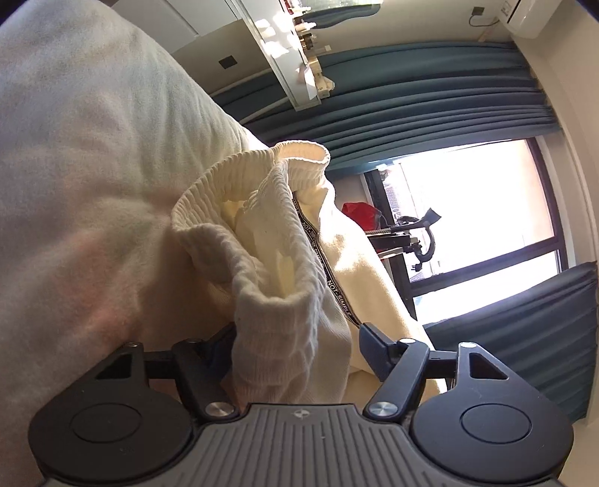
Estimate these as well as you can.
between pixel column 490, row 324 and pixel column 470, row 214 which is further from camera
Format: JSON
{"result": "pixel column 470, row 214"}
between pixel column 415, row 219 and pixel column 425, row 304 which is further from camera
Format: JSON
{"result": "pixel column 425, row 304"}
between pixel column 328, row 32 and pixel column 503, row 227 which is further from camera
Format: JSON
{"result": "pixel column 503, row 227"}
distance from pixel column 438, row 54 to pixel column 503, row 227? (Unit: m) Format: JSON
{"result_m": 1.29}
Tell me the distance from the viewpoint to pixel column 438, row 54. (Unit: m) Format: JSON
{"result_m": 1.34}
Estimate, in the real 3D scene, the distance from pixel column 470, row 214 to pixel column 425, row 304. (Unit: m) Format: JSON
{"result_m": 0.68}
